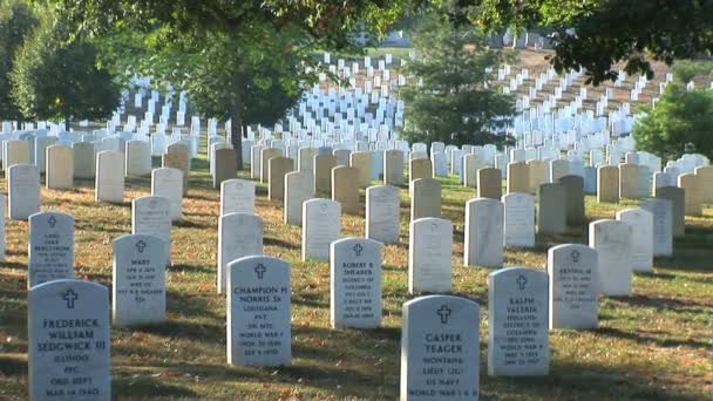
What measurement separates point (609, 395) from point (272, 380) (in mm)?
2759

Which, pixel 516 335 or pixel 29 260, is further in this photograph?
pixel 29 260

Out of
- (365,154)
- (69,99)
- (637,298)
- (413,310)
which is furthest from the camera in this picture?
(69,99)

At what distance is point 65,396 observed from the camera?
34.7 feet

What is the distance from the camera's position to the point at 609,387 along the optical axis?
12.4m

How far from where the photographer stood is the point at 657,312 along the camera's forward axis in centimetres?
1642

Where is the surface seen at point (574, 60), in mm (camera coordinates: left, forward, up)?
(-2355, 15961, 1517)

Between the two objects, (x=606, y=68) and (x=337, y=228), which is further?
(x=337, y=228)

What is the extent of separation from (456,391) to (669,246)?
36.9ft

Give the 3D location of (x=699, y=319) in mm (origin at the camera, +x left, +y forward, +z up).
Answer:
(-3730, 16031, -1294)

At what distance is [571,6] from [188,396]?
9.57 m

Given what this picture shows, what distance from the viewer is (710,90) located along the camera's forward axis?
124 feet

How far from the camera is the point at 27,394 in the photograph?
36.0 ft

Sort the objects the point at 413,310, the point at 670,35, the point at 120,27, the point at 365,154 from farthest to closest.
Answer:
the point at 365,154 > the point at 120,27 > the point at 670,35 > the point at 413,310

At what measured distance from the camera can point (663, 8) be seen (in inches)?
543

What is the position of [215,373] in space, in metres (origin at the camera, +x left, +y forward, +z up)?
(1.17, 12.19, -1.43)

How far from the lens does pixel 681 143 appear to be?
35.3m

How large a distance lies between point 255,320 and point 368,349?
62.5 inches

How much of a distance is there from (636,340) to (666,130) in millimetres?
21400

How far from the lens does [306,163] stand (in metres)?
30.3

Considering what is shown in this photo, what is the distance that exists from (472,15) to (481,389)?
33.9 ft

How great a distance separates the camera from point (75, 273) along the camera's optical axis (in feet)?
56.4

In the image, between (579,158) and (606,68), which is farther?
(579,158)
